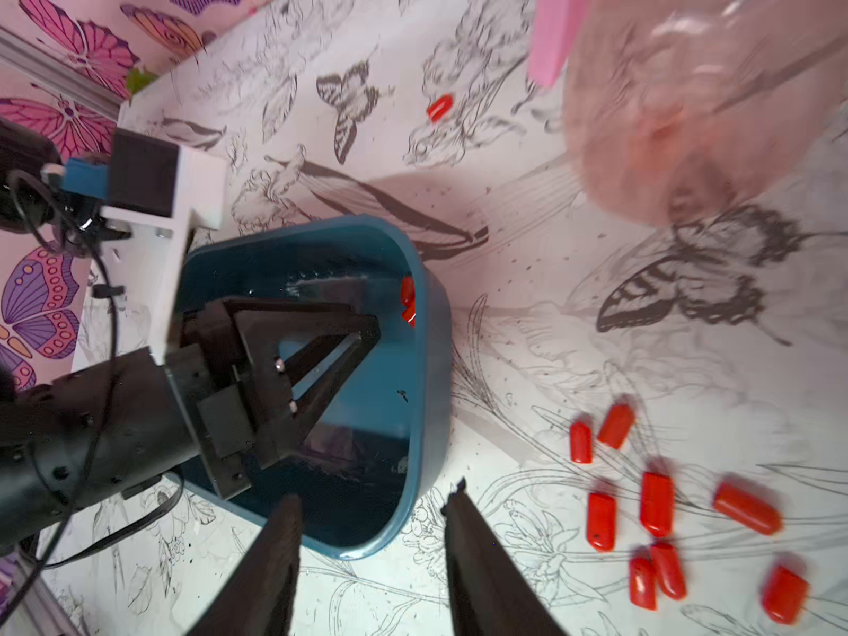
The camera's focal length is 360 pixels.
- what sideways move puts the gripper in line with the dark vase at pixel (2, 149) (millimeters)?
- Close to 305mm left.
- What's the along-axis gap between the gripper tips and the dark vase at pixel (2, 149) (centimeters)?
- That'd be 25.0cm.
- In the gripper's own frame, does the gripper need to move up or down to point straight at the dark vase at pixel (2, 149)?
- It's up in the gripper's frame.
